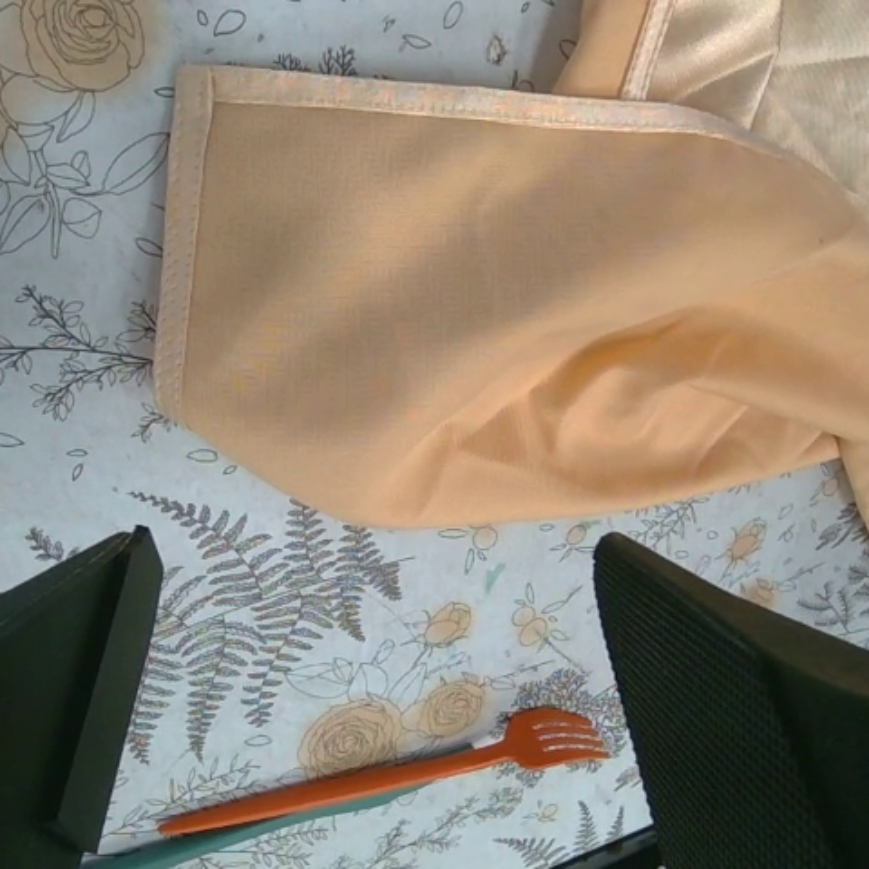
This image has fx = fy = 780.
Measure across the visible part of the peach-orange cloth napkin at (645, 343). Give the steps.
Actual size ≈ 13.2 cm
Opposite edges: (617, 510), (687, 108)
Size in pixels = √((687 - 617)² + (510 - 108)²) = 408 px
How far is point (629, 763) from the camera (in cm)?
35.3
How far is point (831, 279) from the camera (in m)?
0.241
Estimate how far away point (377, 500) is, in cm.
22.4
